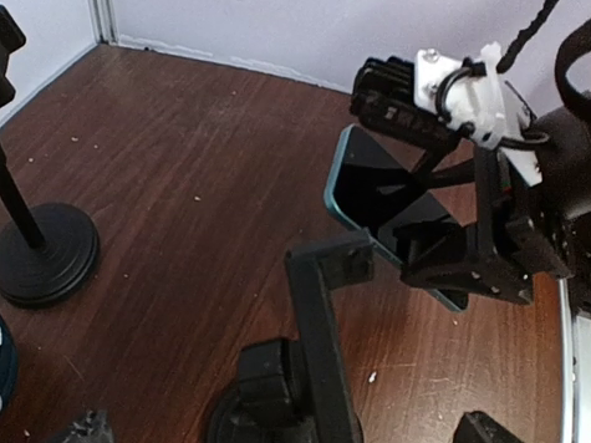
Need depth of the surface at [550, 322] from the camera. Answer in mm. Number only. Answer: 350
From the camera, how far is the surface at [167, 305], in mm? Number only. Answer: 330
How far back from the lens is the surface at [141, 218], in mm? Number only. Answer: 383
